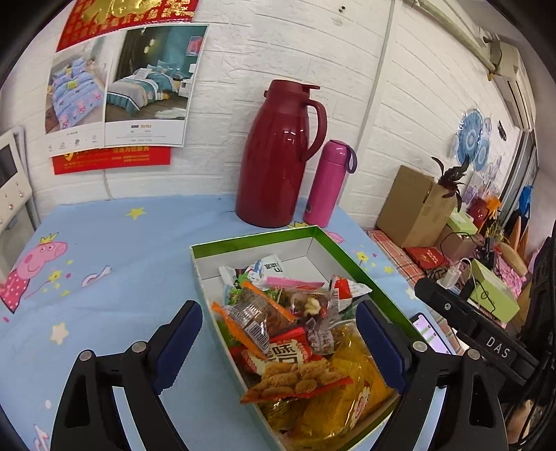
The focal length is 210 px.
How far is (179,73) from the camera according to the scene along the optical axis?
0.938 feet

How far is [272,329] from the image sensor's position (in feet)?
0.675

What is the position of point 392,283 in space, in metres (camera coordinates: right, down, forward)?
(0.225, 0.079, 0.377)

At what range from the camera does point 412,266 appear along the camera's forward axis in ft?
1.901

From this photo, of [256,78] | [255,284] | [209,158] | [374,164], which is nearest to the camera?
[255,284]

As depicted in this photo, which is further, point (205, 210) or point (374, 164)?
point (374, 164)

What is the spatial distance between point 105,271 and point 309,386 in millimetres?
338

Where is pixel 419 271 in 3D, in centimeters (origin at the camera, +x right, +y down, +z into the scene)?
(44.0, 8.6, 56.6)

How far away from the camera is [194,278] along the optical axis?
302 millimetres

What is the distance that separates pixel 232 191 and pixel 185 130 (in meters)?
0.196

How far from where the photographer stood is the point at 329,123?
0.474 meters

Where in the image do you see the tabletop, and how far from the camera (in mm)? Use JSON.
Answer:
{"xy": [114, 250], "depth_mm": 302}

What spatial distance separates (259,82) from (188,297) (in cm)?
44.4

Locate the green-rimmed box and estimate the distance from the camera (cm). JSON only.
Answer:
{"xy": [250, 239], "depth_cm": 30.1}

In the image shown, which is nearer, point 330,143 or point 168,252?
point 168,252

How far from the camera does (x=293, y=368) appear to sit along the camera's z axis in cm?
14.1

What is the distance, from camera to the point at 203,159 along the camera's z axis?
44.8cm

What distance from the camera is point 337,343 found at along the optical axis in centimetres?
19.5

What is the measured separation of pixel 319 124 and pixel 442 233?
0.720m
